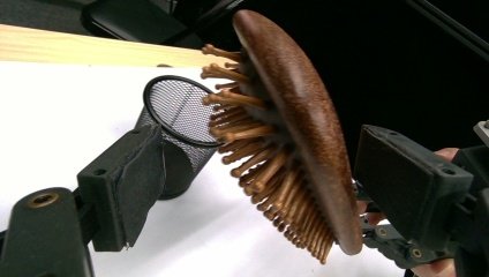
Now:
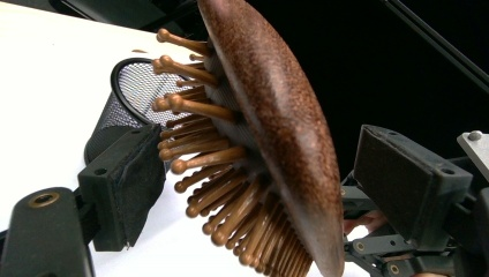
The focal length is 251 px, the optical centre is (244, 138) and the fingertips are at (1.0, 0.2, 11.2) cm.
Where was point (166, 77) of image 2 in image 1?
[191, 91]
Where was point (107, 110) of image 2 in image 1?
[139, 123]
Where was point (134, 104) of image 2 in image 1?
[163, 117]
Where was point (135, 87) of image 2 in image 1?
[163, 102]
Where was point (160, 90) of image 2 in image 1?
[186, 103]
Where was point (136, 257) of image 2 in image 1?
[162, 259]
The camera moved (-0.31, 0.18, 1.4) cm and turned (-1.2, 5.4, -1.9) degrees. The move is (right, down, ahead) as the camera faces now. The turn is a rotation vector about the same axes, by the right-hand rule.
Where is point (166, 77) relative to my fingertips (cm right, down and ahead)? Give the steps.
In image 1: (191, 91)
Lens distortion: small
With the camera's turn undone = (191, 91) rotated by (1.2, -5.4, 1.9) degrees = (167, 82)
Shift in y = 82 − 77 = 5 px, too small to triangulate
Depth ≈ 24.4 cm
Right of the camera = (x − centre x) × depth / focal length = (166 − 244) × 24.4 / 251 = -7.6 cm
Down from the camera = (y − centre y) × depth / focal length = (77 − 138) × 24.4 / 251 = -5.9 cm
From the fingertips = (right, down, depth) − fingertips = (-7.6, -5.9, 24.4) − (1.0, 0.2, 11.2) = (-8.6, -6.1, 13.2) cm
Between the fingers? no
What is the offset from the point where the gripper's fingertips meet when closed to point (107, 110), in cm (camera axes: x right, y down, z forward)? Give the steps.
In image 1: (139, 123)
Lens distortion: small
With the camera's turn undone = (139, 123) rotated by (1.2, -5.4, 1.9) degrees = (110, 113)
Shift in x = 110 − 107 = 3 px, too small to triangulate
Depth ≈ 20.4 cm
Right of the camera = (x − centre x) × depth / focal length = (107 − 244) × 20.4 / 251 = -11.1 cm
Down from the camera = (y − centre y) × depth / focal length = (110 − 138) × 20.4 / 251 = -2.3 cm
From the fingertips = (right, down, depth) − fingertips = (-11.1, -2.3, 20.4) − (1.0, 0.2, 11.2) = (-12.1, -2.5, 9.2) cm
Between the fingers? no
